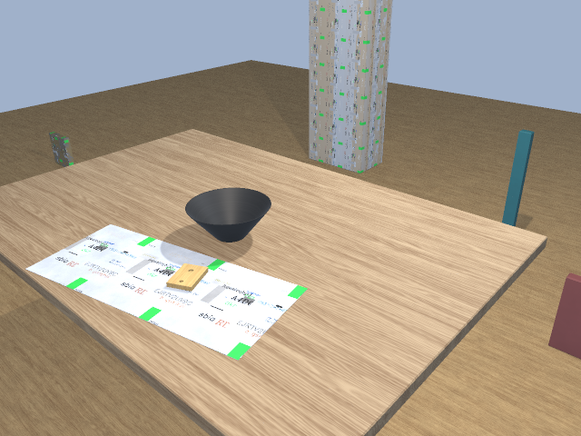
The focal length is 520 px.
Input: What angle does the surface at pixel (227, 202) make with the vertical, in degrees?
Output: Approx. 39°.
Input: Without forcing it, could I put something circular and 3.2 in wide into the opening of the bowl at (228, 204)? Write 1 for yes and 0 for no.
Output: 1
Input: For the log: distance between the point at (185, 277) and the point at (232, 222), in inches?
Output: Approx. 9.0 in.
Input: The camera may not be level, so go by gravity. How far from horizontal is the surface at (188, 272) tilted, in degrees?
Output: Approx. 2°.
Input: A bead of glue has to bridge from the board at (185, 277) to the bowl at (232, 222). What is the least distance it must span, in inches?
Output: Approx. 3.3 in.
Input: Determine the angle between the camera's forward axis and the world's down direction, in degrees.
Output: Approx. 63°.
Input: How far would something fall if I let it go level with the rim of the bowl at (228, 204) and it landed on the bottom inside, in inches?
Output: Approx. 2.6 in.
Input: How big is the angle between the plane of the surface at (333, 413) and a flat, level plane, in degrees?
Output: Approx. 0°.
